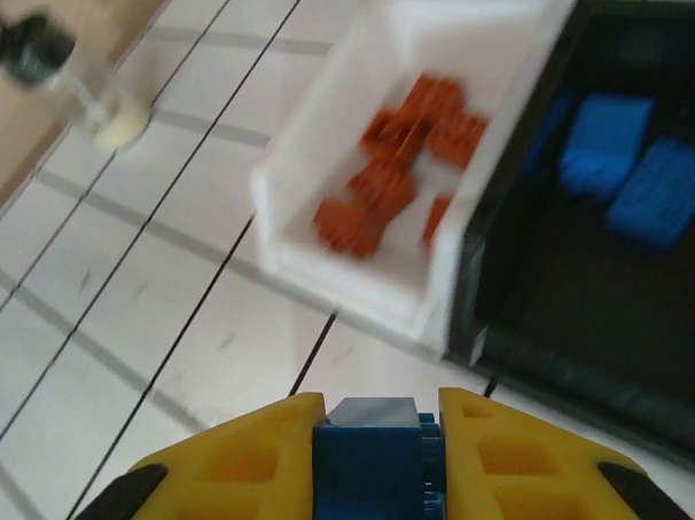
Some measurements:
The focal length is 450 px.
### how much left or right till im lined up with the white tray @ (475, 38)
right by 5.9 centimeters

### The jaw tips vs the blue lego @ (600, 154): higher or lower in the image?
lower

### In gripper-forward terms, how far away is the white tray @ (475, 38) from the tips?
21.7 centimeters

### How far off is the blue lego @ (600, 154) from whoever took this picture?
22.3 centimeters

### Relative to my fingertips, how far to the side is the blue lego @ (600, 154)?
right by 11.3 centimeters

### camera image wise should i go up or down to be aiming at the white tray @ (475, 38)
up

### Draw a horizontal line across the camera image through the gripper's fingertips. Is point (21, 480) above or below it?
below

